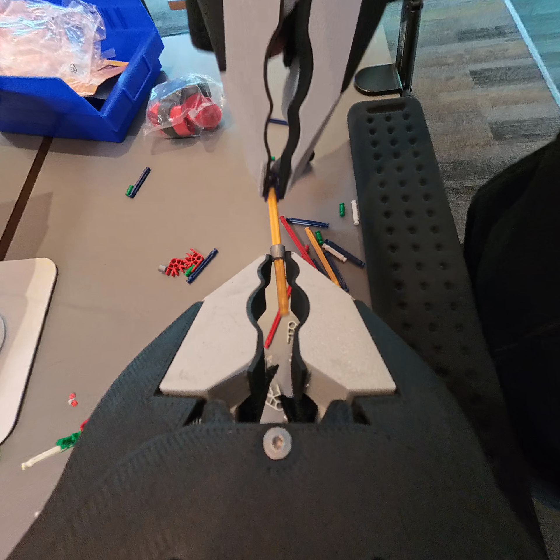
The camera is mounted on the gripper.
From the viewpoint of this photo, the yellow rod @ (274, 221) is 0.153 m away.
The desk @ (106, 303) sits 0.297 m from the camera.
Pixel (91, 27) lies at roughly 0.338 m from the camera.
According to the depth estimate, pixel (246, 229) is 0.311 m from the camera.
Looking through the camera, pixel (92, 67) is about 0.339 m away.
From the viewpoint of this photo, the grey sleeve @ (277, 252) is 0.141 m away.
